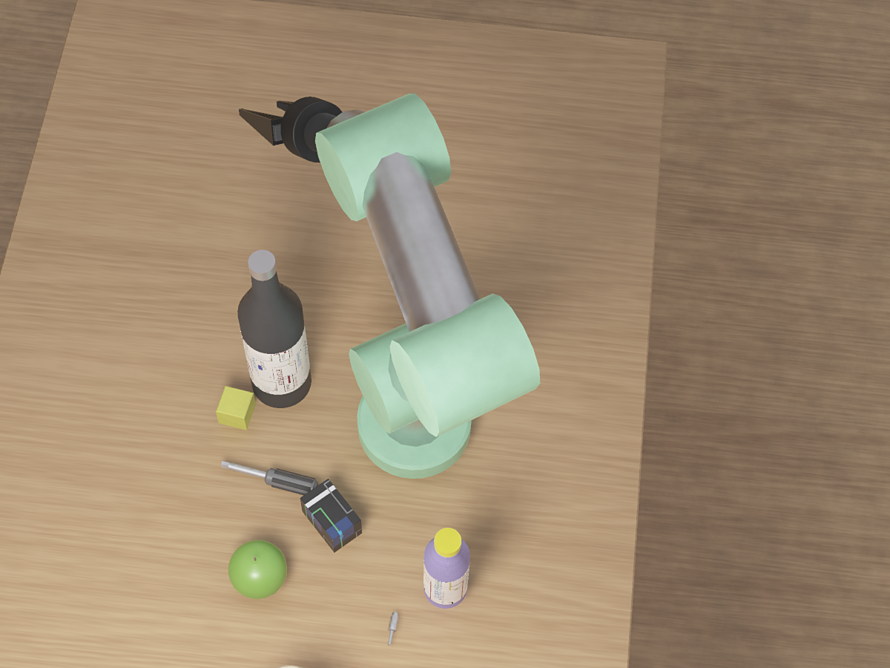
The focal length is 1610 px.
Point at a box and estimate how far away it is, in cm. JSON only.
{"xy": [331, 515], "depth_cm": 191.7}
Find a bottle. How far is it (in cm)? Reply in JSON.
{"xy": [274, 336], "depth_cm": 186.5}
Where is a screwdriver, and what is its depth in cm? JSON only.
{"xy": [277, 478], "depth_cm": 196.5}
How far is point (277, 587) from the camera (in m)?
1.883
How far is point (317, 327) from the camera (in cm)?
208.7
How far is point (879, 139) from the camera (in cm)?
301.9
